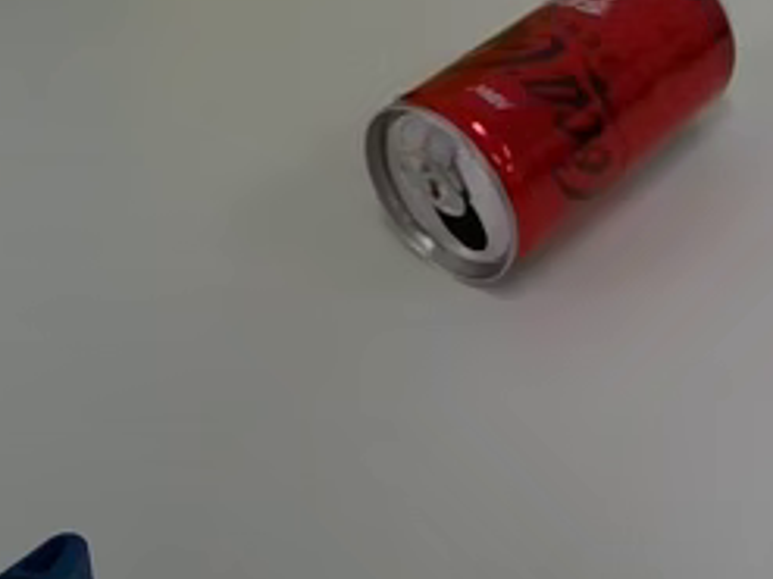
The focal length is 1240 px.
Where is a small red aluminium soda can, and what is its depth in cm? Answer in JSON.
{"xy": [517, 142], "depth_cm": 30.2}
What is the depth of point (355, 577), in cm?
25.7
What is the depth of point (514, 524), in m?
0.266
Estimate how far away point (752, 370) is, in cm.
29.7
